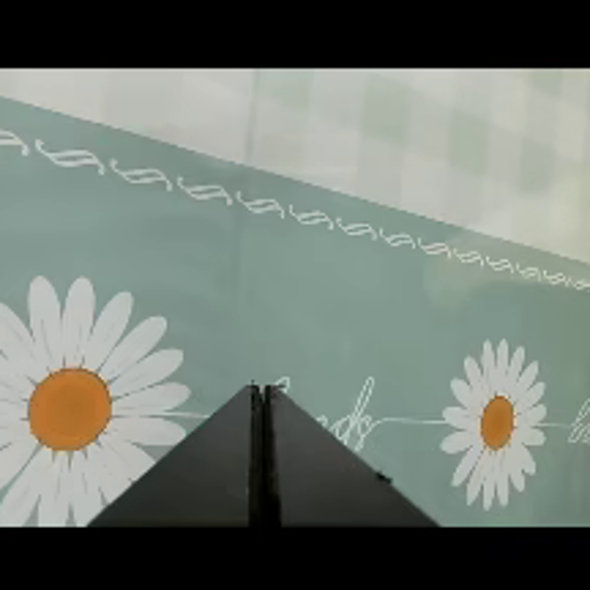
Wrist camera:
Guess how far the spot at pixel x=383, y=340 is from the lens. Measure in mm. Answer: ~415mm
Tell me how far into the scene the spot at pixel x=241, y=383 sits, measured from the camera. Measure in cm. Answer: ~35.2cm
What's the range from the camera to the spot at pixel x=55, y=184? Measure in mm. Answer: ~292mm
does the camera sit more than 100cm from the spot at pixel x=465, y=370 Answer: Nope
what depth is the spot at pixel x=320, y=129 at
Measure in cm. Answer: ~38.1cm
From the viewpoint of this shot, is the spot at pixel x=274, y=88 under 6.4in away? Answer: Nope
